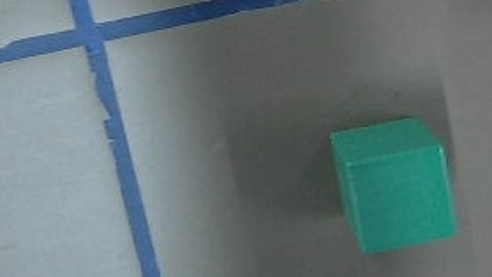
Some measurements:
### If the camera panned right, would the green cube at (392, 172)'s distance from the centre of the view grow?
Options: yes | no
no

### Would lifting the green cube at (392, 172) straight up in the picture leave it on the left side of the image?
Options: yes | no
no

